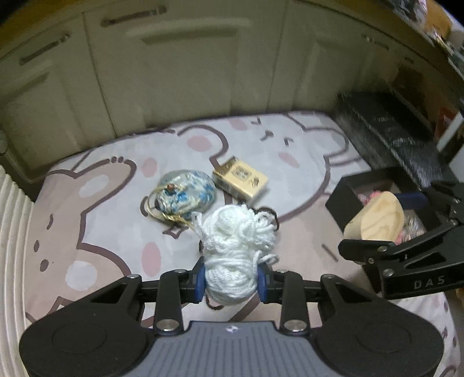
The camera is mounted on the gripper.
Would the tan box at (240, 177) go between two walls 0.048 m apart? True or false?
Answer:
False.
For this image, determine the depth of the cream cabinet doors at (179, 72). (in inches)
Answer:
14.1
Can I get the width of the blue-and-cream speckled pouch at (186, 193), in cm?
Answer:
9.9
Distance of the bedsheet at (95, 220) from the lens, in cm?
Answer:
30.2
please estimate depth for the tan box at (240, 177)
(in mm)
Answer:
328
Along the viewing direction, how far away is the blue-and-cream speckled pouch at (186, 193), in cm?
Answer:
29.9
